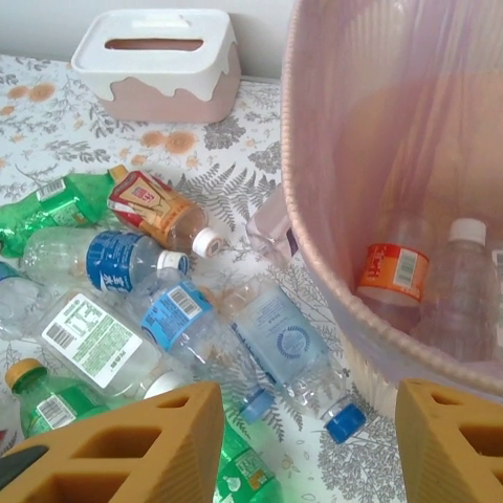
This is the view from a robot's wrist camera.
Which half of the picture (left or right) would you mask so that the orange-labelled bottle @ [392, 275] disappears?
right
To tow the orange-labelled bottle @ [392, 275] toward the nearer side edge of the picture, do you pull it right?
yes
